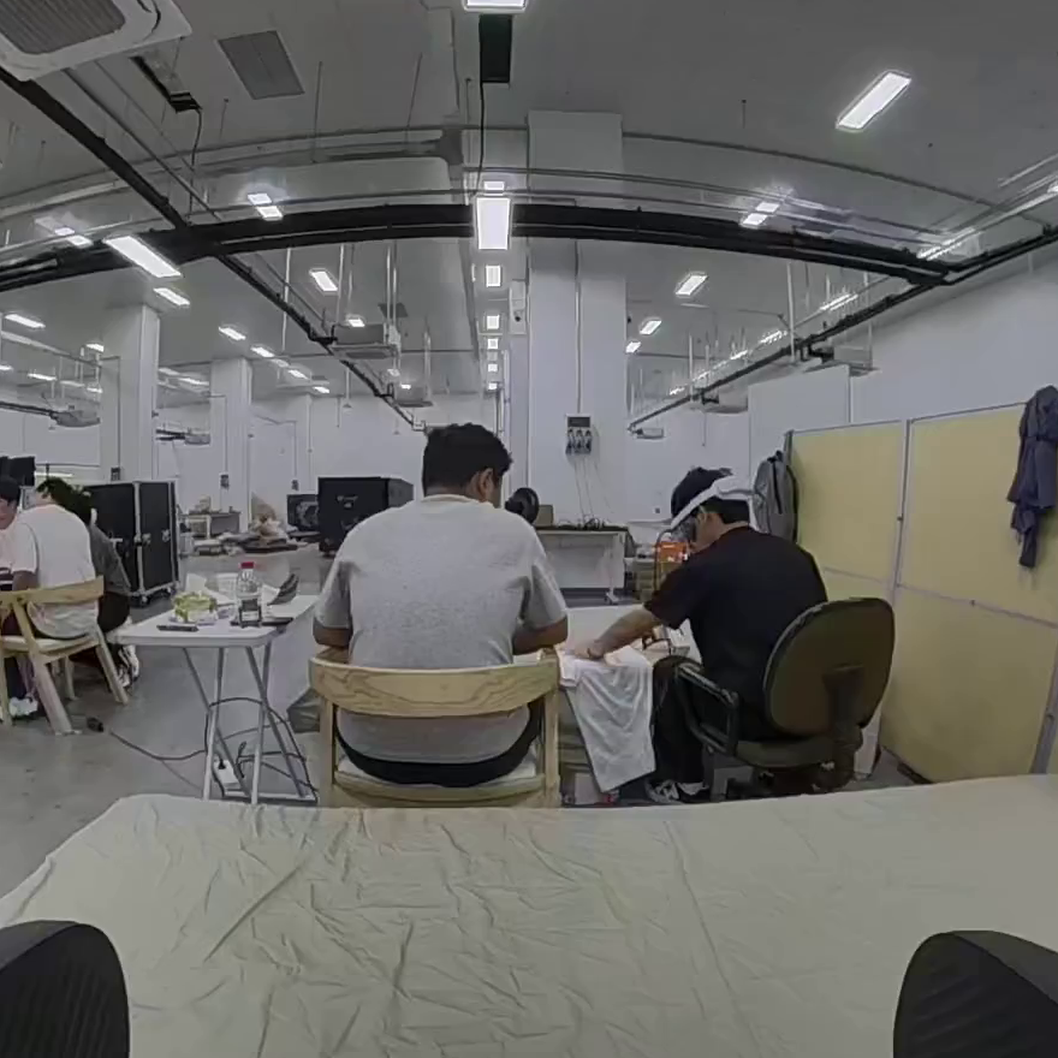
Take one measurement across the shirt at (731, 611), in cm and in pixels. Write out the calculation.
Physical size ~ 41.1 cm
Opposite edges: (699, 657), (782, 539)
Size in the image = sqrt((782 - 699)**2 + (657 - 539)**2) = 144 px
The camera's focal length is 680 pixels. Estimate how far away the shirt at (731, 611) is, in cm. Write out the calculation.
Distance from the camera = focal length * physical size / size in the image = 680 * 41.1 / 144 = 194.1 cm
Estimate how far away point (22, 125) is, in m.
4.43
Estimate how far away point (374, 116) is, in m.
5.88
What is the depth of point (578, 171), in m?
5.99
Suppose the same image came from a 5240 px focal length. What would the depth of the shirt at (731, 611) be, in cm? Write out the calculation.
Distance from the camera = focal length * physical size / size in the image = 5240 * 41.1 / 144 = 1495.6 cm
